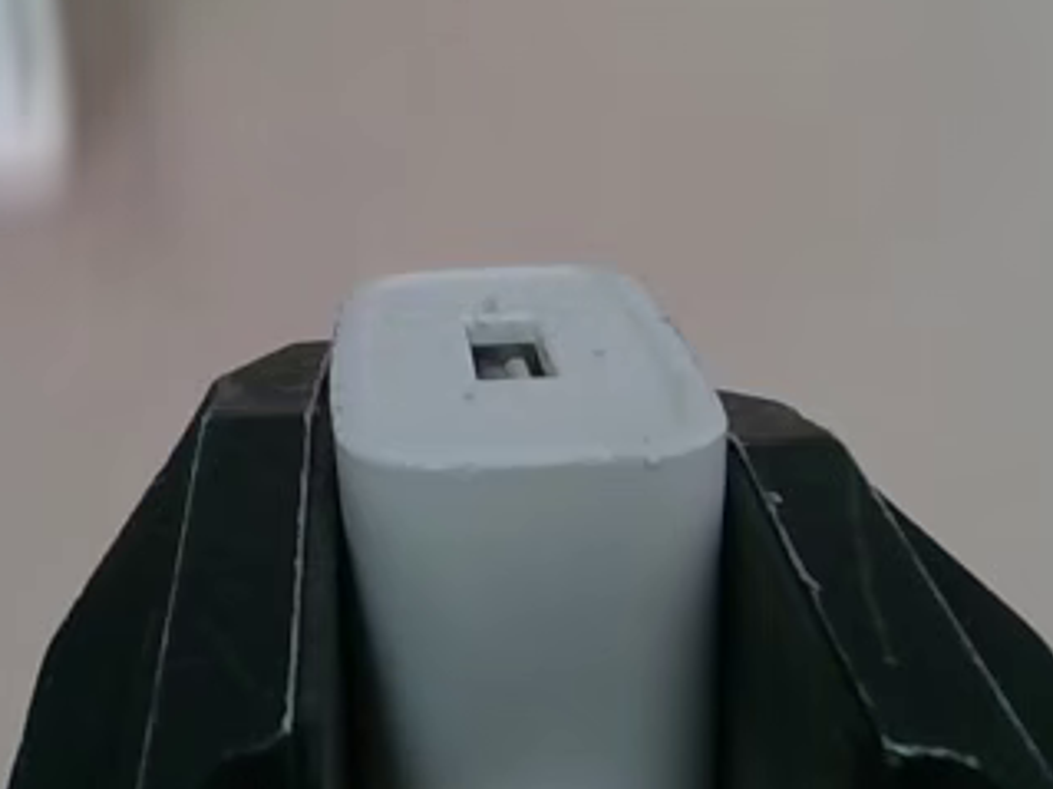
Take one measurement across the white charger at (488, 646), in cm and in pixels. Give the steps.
Real size ≈ 2.0 cm
Opposite edges: (361, 648), (714, 644)
Size in pixels = √((714 − 361)² + (648 − 644)²) = 353 px
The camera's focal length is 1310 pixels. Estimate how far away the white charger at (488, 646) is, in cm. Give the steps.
Distance = focal length × real size ÷ size in pixels = 1310 × 2.0 ÷ 353 = 7.4 cm
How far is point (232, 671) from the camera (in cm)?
6.1
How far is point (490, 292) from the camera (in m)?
0.092
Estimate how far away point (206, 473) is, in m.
0.076
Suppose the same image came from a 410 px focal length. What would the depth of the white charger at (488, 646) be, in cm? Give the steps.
Distance = focal length × real size ÷ size in pixels = 410 × 2.0 ÷ 353 = 2.3 cm
